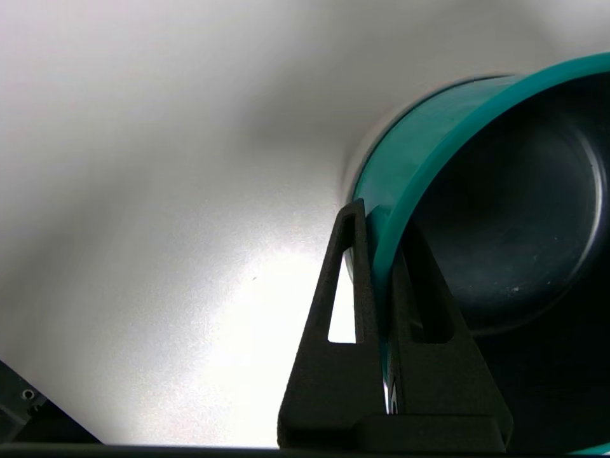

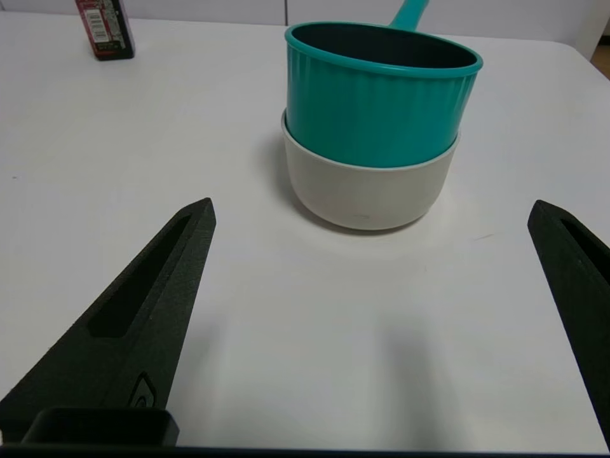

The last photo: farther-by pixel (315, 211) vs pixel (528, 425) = 89 mm
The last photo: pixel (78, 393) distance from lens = 69 mm
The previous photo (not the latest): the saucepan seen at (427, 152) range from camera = 76 mm
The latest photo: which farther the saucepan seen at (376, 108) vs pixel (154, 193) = Pixel (154, 193)
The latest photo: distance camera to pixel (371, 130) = 206 mm
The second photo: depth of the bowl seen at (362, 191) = 228 mm
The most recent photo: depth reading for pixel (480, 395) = 180 mm
